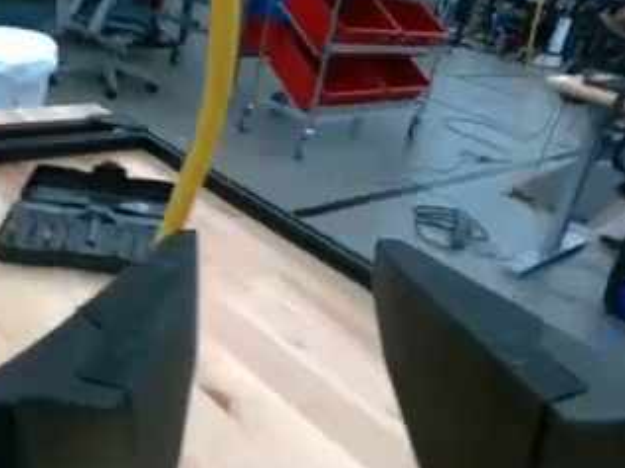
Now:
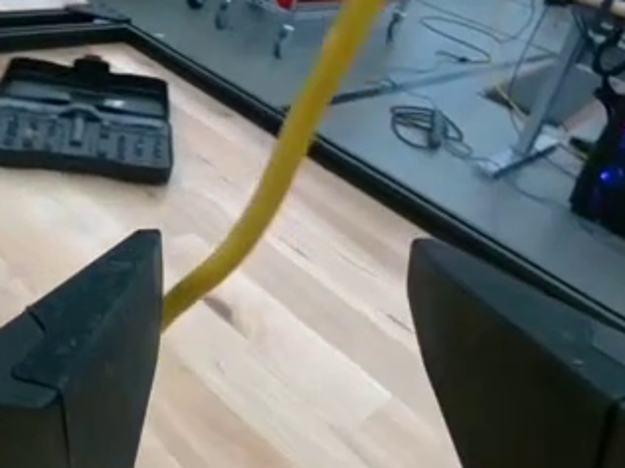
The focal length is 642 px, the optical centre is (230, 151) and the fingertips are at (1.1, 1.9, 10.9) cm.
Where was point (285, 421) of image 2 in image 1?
out of view
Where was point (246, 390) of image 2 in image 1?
out of view
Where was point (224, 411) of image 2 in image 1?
out of view
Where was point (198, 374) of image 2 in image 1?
[200, 463]
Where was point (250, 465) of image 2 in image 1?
out of view
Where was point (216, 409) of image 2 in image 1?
out of view
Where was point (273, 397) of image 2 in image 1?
out of view
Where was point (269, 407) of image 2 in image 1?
out of view
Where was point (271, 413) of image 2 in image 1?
out of view
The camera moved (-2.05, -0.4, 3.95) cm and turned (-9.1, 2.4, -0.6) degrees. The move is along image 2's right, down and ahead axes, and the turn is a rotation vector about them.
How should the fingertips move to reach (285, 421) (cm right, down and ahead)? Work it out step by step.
In image 1: out of view, so can't triangulate
Depth by eye ≈ 33.8 cm
Right of the camera = (x - centre x) × depth / focal length = (285 - 230) × 33.8 / 642 = 2.9 cm
Down from the camera = (y - centre y) × depth / focal length = (421 - 151) × 33.8 / 642 = 14.2 cm
From the fingertips = (right, down, depth) - fingertips = (2.9, 14.2, 33.8) - (1.1, 1.9, 10.9) = (1.8, 12.3, 22.9) cm
Between the fingers? no
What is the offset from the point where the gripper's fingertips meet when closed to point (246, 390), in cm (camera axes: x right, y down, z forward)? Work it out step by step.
In image 1: out of view, so can't triangulate
Depth by eye ≈ 35.1 cm
Right of the camera = (x - centre x) × depth / focal length = (246 - 230) × 35.1 / 642 = 0.9 cm
Down from the camera = (y - centre y) × depth / focal length = (390 - 151) × 35.1 / 642 = 13.1 cm
From the fingertips = (right, down, depth) - fingertips = (0.9, 13.1, 35.1) - (1.1, 1.9, 10.9) = (-0.2, 11.2, 24.2) cm
Between the fingers? no
